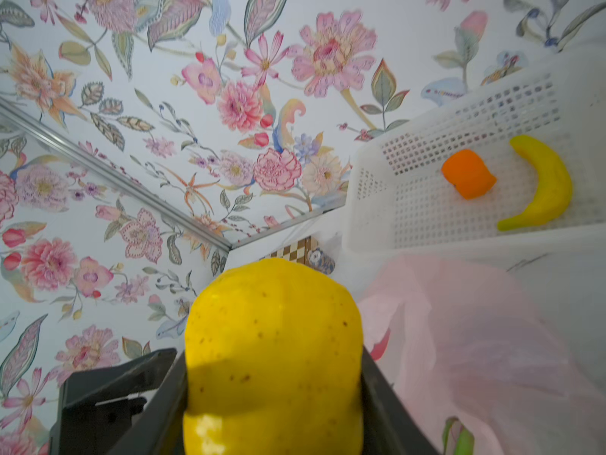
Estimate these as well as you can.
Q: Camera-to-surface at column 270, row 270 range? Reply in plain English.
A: Judging by eye, the surface at column 270, row 270 is 8.4 centimetres from the camera.
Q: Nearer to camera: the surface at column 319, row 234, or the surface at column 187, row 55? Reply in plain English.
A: Out of the surface at column 319, row 234 and the surface at column 187, row 55, closest to the camera is the surface at column 187, row 55.
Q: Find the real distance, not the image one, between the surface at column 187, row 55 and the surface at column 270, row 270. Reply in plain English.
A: The vector from the surface at column 187, row 55 to the surface at column 270, row 270 has a length of 55.5 centimetres.
